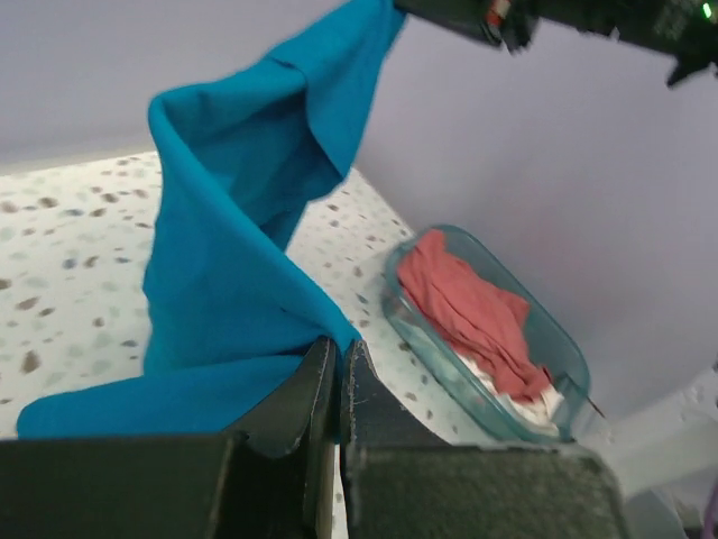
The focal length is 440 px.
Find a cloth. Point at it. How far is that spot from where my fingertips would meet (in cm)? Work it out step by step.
Where the fingertips would meet: pixel (341, 345), depth ~ 14.8 cm
Cloth: pixel (475, 314), depth ~ 69.4 cm
Ahead = object depth - fingertip depth = 69.4 - 14.8 = 54.6 cm
Right of the fingertips ~ 18.1 cm
Down from the fingertips ~ 4.2 cm
Straight-line distance = sqrt(ahead**2 + right**2 + down**2) = sqrt(54.6**2 + 18.1**2 + 4.2**2) = 57.7 cm
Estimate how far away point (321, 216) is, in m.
0.77
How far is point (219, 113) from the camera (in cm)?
23.7
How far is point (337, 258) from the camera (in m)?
0.72
